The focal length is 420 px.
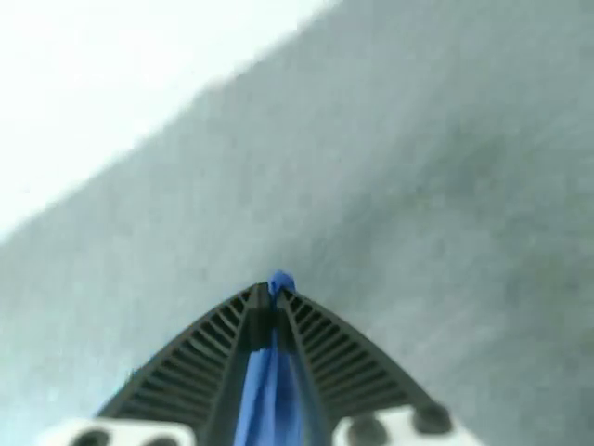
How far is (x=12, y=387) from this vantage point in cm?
47.1

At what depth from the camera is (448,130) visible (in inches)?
13.83

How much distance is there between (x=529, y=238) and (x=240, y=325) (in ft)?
0.90

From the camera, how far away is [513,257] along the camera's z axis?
31.0 cm

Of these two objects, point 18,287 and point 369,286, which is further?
point 18,287

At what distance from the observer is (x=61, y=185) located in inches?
20.12

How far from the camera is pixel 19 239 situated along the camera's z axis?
52.6cm

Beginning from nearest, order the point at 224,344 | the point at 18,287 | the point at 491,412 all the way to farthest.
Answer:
1. the point at 224,344
2. the point at 491,412
3. the point at 18,287

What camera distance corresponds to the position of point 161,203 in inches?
17.81

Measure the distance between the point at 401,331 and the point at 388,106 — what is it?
0.20 m

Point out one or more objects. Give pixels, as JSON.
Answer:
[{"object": "blue shirt", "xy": [267, 390]}]

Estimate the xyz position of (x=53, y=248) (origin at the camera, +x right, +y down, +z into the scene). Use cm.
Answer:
(-28.8, 3.0, 49.9)

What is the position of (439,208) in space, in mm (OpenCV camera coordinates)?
(115, -12, 339)

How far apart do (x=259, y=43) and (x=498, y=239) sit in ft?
1.00

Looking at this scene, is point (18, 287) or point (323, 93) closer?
point (323, 93)

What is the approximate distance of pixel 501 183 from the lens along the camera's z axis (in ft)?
1.07

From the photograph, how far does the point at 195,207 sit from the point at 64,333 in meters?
0.20

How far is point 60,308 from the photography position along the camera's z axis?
1.549ft
